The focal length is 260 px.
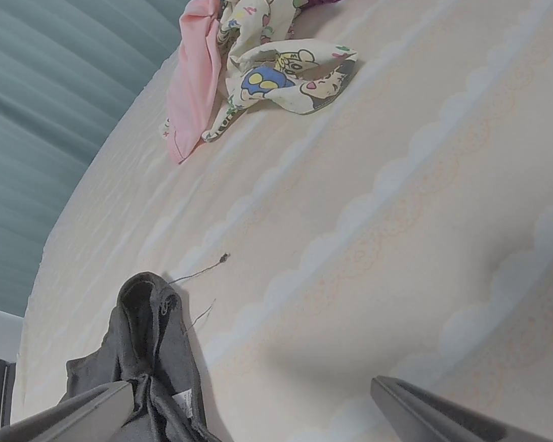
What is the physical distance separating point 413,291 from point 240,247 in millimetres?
114

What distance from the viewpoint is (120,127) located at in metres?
0.885

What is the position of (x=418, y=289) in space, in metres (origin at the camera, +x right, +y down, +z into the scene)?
(0.062, 0.028, 0.105)

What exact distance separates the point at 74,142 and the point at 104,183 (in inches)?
40.62

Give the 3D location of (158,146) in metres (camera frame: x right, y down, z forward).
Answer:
(-0.192, -0.128, 0.405)

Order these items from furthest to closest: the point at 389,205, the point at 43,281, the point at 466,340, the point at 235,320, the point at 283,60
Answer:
1. the point at 43,281
2. the point at 283,60
3. the point at 235,320
4. the point at 389,205
5. the point at 466,340

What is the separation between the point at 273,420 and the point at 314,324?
5.4 centimetres

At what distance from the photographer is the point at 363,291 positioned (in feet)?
0.391

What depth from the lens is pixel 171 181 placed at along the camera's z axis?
0.983 ft

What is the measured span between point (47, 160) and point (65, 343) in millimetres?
1433

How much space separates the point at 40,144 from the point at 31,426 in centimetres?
175.4

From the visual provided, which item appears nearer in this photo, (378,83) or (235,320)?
(235,320)

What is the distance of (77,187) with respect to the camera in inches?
41.19

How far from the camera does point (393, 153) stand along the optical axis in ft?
0.472

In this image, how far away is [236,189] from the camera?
0.214 meters

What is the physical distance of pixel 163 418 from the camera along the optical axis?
0.130m

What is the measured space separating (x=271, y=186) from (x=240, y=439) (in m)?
0.163

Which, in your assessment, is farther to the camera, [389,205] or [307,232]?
[307,232]

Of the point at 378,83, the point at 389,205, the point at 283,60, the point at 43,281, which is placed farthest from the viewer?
the point at 43,281

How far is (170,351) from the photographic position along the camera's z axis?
0.166 meters

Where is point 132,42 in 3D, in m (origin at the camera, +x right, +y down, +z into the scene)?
(-0.701, -0.948, 1.104)

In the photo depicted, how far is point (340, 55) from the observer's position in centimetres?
18.2

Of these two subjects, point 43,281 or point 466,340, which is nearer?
point 466,340
